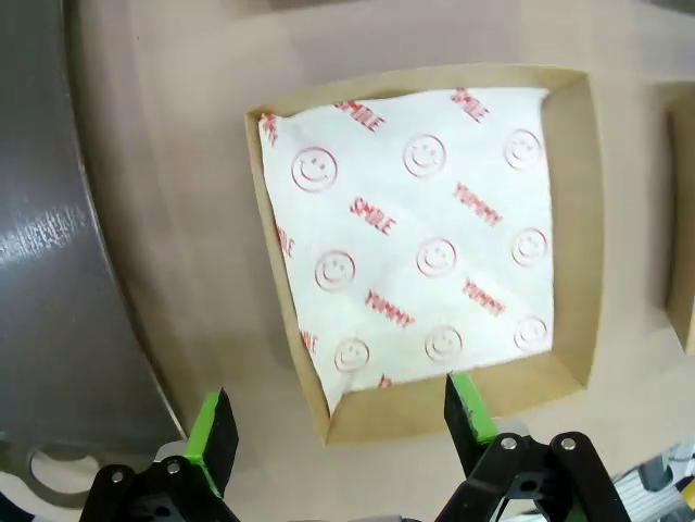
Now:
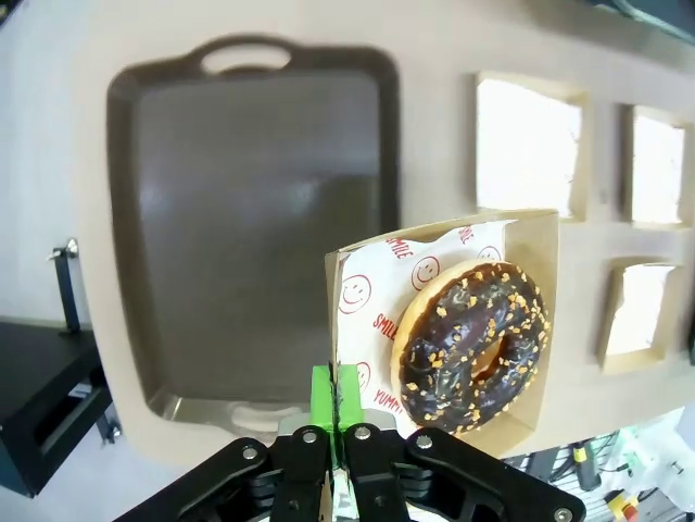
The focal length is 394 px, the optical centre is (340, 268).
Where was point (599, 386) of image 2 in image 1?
[677, 365]
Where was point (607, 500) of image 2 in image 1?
[679, 488]
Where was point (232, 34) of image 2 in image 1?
out of view
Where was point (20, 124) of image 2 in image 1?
out of view
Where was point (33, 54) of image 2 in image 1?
out of view
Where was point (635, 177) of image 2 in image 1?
out of view
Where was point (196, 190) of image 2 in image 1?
out of view
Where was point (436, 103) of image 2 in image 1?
out of view
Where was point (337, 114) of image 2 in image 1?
out of view
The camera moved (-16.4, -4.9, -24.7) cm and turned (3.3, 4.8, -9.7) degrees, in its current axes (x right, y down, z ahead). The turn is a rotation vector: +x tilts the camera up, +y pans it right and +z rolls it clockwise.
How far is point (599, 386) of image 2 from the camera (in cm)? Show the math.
Match in image 1: (677, 365)
Lens distortion: too large to triangulate
Estimated depth ≈ 45.8 cm
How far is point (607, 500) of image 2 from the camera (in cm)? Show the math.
Match in image 1: (679, 488)
Lens distortion: too large to triangulate
Estimated depth ≈ 73.3 cm
